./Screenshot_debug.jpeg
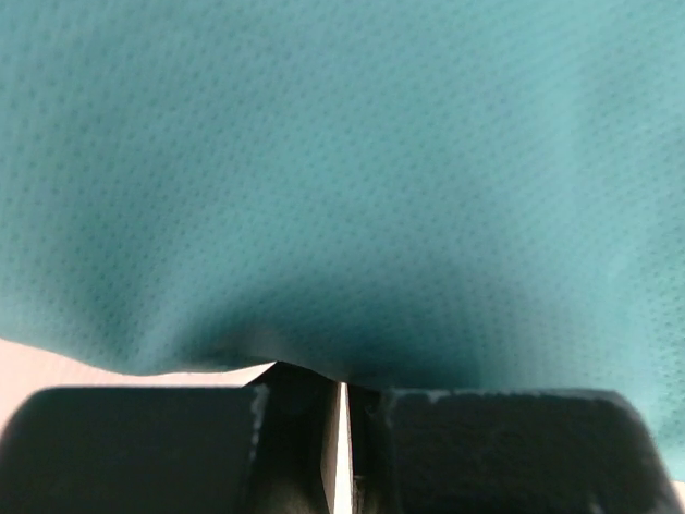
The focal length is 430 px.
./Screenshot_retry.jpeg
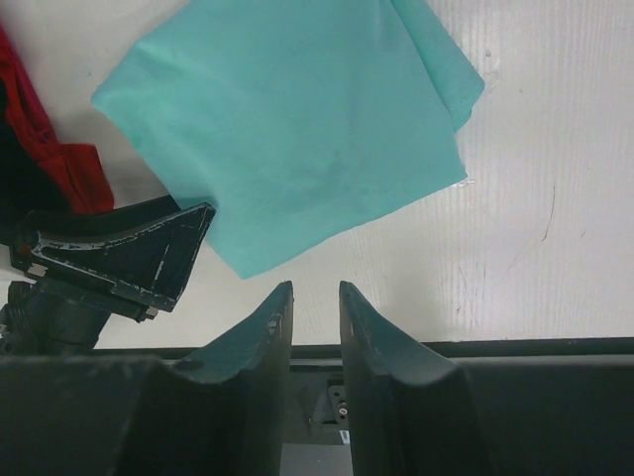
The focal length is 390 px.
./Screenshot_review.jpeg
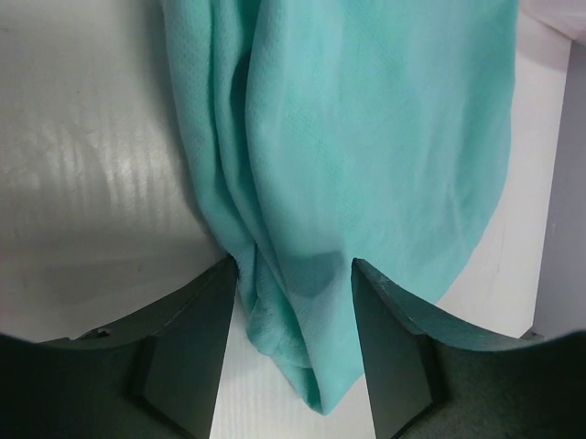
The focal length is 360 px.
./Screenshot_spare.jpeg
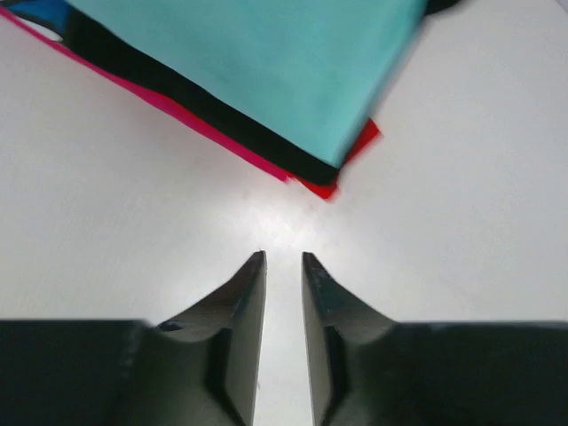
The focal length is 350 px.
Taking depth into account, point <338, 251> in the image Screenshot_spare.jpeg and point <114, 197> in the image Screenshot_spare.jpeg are 0.184 metres apart.
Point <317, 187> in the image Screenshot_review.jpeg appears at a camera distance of 0.140 metres.
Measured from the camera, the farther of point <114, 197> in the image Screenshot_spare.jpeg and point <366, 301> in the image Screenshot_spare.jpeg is point <366, 301> in the image Screenshot_spare.jpeg.
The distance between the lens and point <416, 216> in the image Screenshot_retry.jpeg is 0.323 metres.
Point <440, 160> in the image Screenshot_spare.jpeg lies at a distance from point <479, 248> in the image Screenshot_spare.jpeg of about 0.102 metres.
